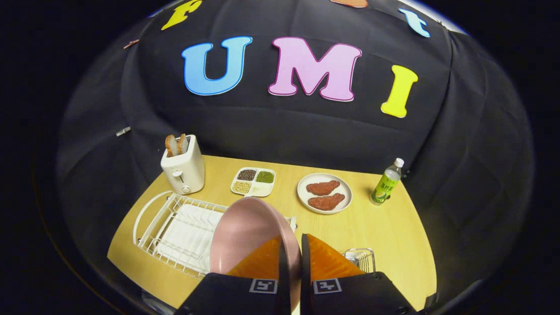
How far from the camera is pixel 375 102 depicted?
58.9cm

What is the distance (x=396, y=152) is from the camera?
28.86 inches

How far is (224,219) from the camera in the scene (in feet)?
0.68

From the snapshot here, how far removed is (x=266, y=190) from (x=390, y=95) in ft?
2.27

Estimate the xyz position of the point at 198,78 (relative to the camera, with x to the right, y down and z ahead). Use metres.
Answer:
(-0.361, -0.397, 0.574)

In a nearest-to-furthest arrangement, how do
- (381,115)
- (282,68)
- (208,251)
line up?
(208,251), (282,68), (381,115)

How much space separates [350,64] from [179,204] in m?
0.85

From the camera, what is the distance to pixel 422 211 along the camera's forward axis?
68.5cm

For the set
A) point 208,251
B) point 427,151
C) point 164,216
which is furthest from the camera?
point 427,151

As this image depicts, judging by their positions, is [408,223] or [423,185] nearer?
[408,223]

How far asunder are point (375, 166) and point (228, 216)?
816mm

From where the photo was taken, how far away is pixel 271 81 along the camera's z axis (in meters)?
0.58

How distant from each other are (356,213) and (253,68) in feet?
2.35

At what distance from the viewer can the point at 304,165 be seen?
789 millimetres

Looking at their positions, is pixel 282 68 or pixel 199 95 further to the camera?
pixel 199 95

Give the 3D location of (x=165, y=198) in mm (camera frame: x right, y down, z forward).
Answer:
(-439, 162, 499)

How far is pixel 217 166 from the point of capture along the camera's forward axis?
0.69 meters

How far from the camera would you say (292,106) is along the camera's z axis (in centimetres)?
63.5

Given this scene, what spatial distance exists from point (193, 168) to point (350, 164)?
0.70 m

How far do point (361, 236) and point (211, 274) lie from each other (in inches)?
18.80

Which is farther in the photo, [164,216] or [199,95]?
[199,95]

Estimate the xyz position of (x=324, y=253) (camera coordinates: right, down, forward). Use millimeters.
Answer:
(30, 79, 97)

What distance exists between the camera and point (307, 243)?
0.378ft
